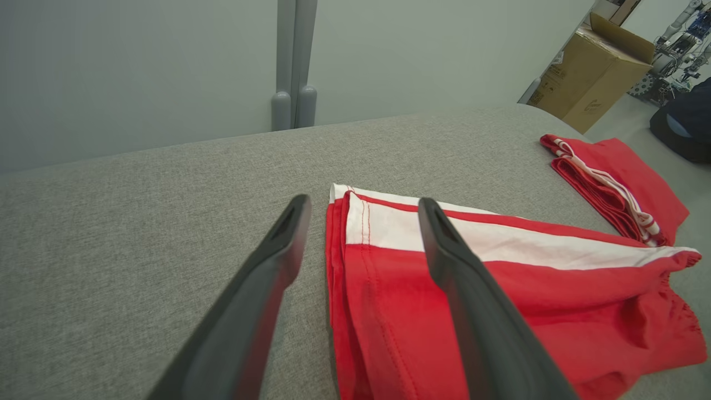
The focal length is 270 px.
Tell me the distance from the viewpoint to the cardboard box at (594,72). Give it in cm.
77 cm.

Say the depth of the spot at pixel (134,164). Give it in cm.
19 cm.

What's the depth of the spot at pixel (405,342) in this frame, in cm?
14 cm.

what is distance between the cardboard box at (594,72) and the spot at pixel (358,214)
Give it in cm.
100 cm.

Which is nearest the camera out of the spot at pixel (594,153) and the spot at pixel (358,214)?
The spot at pixel (358,214).

I'd like to know the distance between the spot at pixel (366,93) and the spot at pixel (515,191). Give it in cm.
39 cm.

